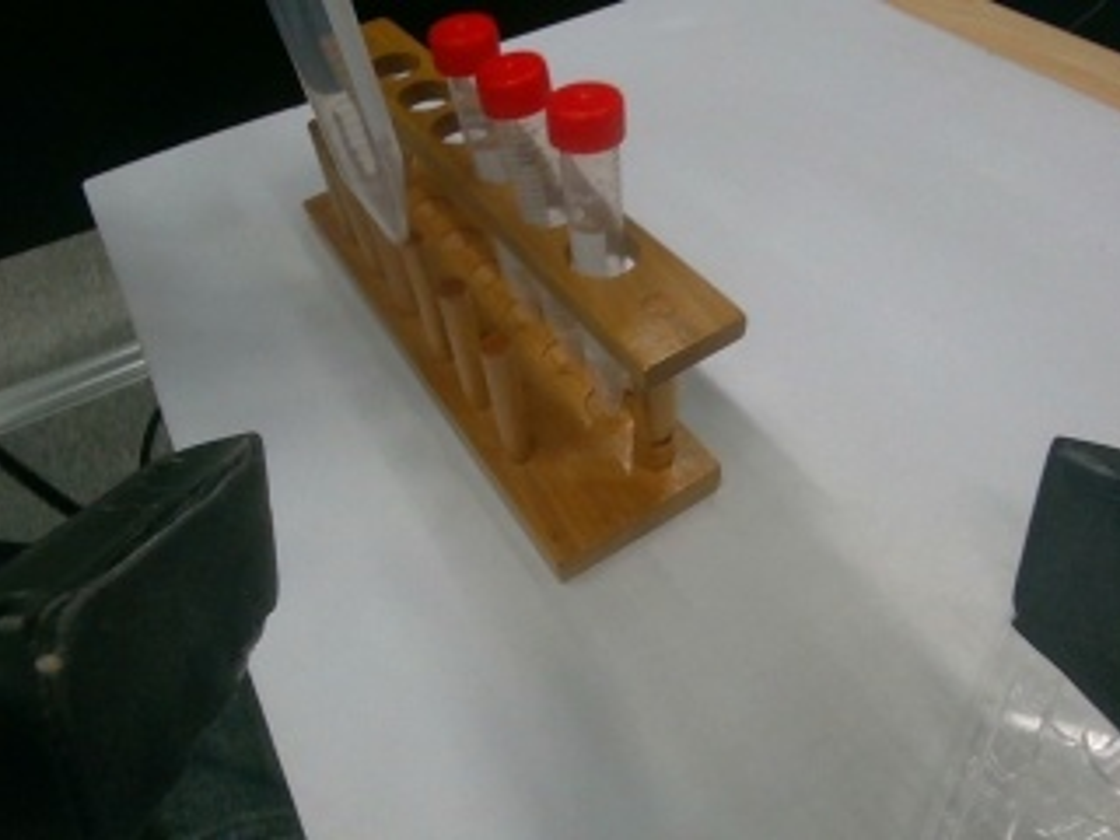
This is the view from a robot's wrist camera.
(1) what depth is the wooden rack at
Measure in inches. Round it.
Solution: Its depth is about 10 in.
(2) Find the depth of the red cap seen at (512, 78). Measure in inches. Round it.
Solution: Roughly 8 in from the viewpoint.
